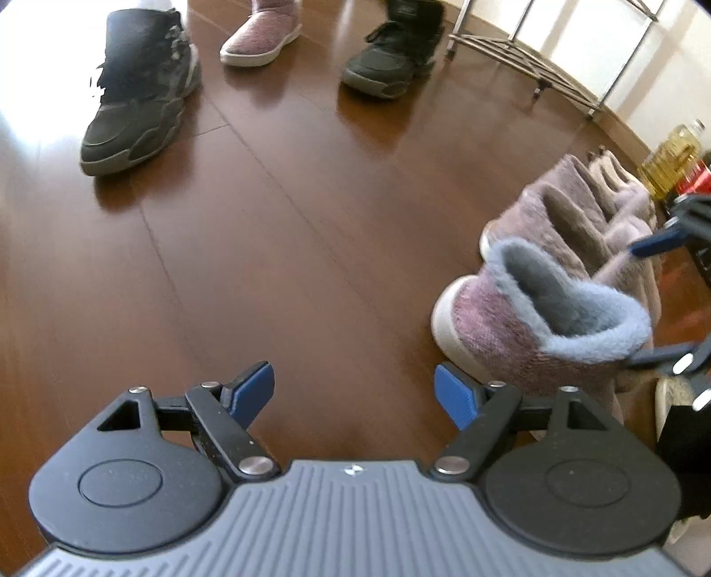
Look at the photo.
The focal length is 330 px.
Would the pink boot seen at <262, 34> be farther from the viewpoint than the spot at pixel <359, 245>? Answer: Yes
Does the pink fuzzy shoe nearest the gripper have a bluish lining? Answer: Yes, a fluffy blue-grey one
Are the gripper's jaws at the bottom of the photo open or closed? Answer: Open
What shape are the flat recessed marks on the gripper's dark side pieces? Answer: Round, like circles
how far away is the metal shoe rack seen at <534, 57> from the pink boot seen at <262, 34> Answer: Approx. 87.5 centimetres
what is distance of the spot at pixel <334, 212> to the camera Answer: Approx. 30.9 centimetres
